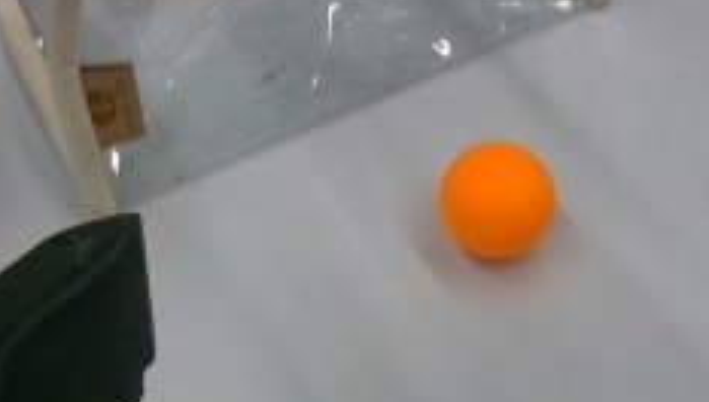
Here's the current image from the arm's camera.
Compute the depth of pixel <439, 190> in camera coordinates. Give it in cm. 23.1 cm
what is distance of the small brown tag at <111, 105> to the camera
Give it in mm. 236 mm
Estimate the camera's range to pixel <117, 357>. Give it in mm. 77 mm
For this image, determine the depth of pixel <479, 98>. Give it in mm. 280 mm
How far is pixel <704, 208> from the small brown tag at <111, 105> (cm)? 22.1 cm
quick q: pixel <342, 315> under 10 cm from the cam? No
